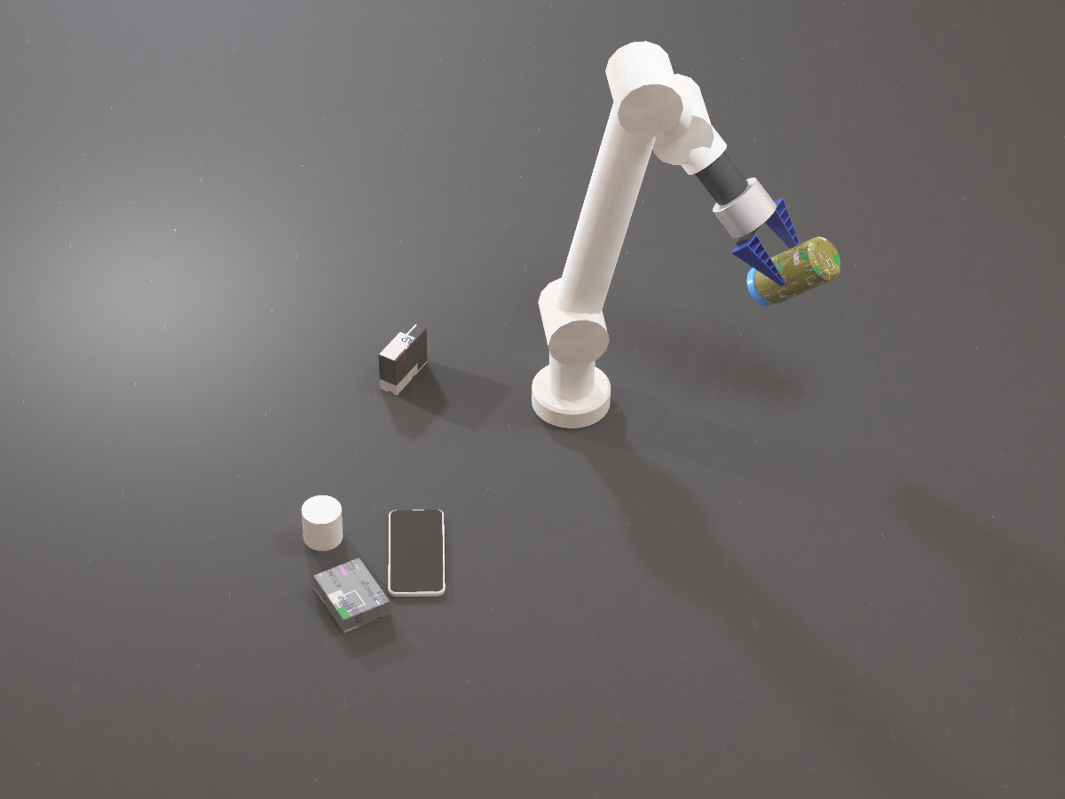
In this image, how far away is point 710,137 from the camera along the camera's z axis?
3.461 meters

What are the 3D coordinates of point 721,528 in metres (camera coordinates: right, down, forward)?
(0.257, 0.175, 3.493)

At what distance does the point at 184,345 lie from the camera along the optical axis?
12.290 feet

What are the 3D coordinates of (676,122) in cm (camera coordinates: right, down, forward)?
(18.4, -35.3, 329.2)

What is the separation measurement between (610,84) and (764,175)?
795 mm

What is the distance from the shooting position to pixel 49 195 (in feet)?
13.101

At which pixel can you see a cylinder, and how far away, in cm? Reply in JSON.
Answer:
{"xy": [322, 523], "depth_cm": 341.7}

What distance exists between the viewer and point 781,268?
11.592 feet

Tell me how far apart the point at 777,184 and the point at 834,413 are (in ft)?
1.713

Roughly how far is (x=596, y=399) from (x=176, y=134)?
92.1 centimetres

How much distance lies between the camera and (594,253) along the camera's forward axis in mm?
3443

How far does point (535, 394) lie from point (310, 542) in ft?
1.331

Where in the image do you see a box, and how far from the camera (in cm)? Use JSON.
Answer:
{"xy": [403, 358], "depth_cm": 364.8}

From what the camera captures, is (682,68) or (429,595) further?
(682,68)

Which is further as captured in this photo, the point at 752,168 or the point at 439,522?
the point at 752,168

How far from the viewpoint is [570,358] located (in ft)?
11.633

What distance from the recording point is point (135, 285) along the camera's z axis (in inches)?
151.25

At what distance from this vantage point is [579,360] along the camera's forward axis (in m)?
3.552

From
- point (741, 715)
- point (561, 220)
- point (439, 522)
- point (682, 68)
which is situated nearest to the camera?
point (741, 715)
